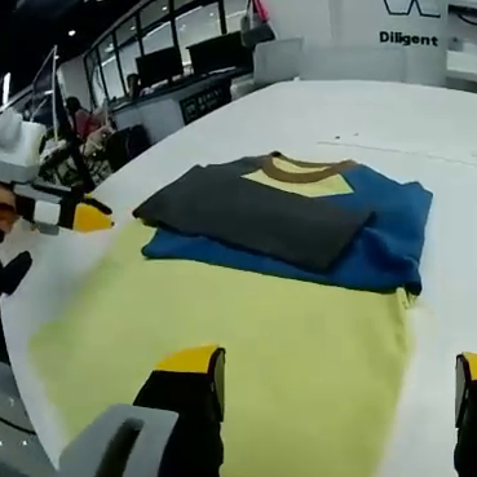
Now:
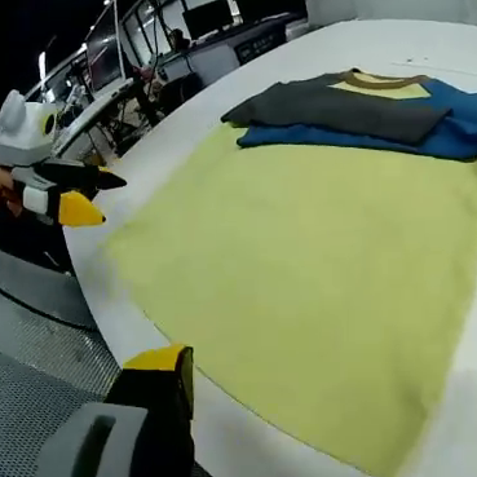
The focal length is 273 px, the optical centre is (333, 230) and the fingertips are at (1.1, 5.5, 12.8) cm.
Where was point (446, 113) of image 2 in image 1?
[366, 220]
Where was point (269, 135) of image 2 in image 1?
[173, 245]
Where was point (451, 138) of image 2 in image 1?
[368, 261]
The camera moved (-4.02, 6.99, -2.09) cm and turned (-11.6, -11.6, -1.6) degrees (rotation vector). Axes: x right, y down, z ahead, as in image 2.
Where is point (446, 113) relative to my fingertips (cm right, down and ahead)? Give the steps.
Match in image 1: (366, 220)
Lens distortion: too large to triangulate
Estimated depth ≈ 25.8 cm
Right of the camera ≈ 12.3 cm
Down from the camera ≈ -12.8 cm
Offset = (right, down, depth) - fingertips = (12.3, -12.8, 25.8) - (1.1, 5.5, 12.8) = (11.2, -18.3, 13.0) cm
Between the fingers? no
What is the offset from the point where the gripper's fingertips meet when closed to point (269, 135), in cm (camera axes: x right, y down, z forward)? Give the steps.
Match in image 1: (173, 245)
Lens distortion: too large to triangulate
Estimated depth ≈ 29.9 cm
Right of the camera ≈ -7.5 cm
Down from the camera ≈ -11.2 cm
Offset = (right, down, depth) - fingertips = (-7.5, -11.2, 29.9) - (1.1, 5.5, 12.8) = (-8.6, -16.7, 17.1) cm
Between the fingers? no
